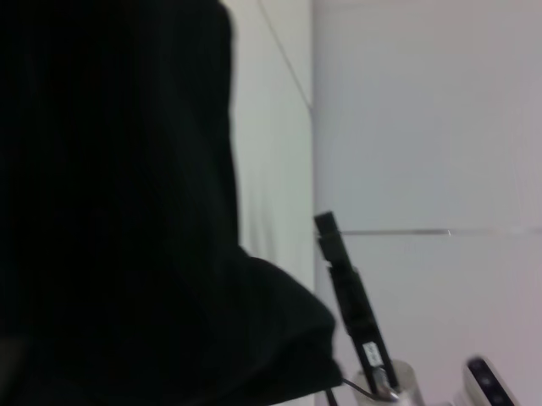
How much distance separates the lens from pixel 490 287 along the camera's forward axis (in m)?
0.74

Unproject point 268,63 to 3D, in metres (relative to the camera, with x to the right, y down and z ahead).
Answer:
(0.003, -0.153, 0.553)

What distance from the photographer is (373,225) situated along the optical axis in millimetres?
797

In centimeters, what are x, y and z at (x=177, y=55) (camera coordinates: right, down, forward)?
(-5.2, -9.0, 31.0)

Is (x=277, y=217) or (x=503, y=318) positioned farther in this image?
(x=503, y=318)

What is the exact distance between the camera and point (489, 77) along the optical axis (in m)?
0.78

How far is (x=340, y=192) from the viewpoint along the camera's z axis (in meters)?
0.82

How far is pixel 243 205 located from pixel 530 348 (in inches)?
20.41

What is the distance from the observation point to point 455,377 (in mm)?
743

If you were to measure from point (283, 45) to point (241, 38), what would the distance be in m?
0.18

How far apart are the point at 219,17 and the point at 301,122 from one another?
36.5cm

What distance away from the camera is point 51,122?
0.20 meters

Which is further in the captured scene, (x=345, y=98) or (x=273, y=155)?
(x=345, y=98)

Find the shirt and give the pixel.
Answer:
(119, 212)

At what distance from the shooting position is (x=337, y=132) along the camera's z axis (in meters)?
0.83

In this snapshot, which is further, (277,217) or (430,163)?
(430,163)

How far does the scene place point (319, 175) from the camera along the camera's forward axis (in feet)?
2.71

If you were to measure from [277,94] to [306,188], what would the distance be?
0.664 ft
